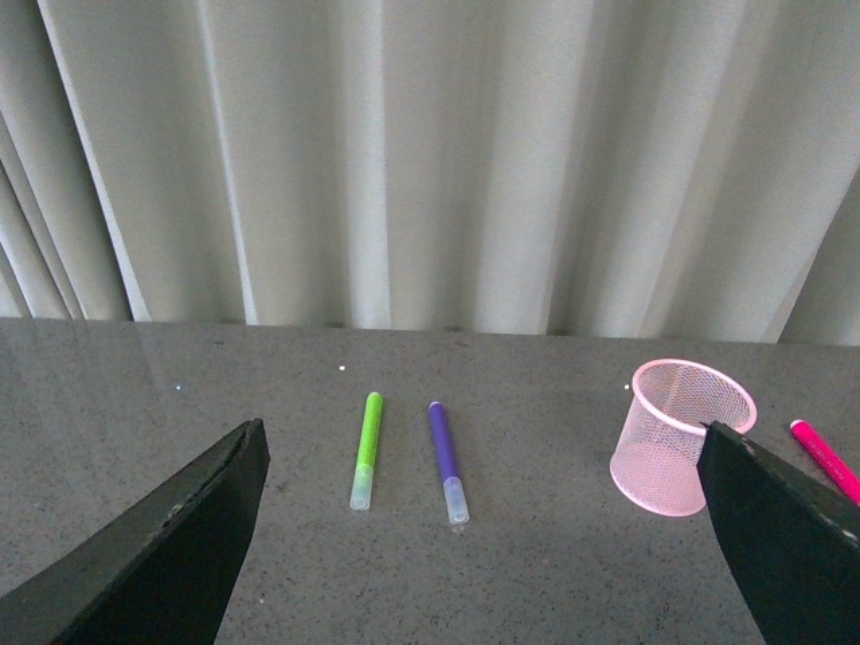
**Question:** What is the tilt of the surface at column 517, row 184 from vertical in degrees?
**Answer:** 4 deg

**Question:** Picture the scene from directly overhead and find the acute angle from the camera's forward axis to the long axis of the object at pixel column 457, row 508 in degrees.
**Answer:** 10 deg

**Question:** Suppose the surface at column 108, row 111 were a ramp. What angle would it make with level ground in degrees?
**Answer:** 86 deg

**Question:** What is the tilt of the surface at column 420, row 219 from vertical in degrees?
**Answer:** 4 deg

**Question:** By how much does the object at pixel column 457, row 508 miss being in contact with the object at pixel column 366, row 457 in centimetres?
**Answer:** 4.4 centimetres

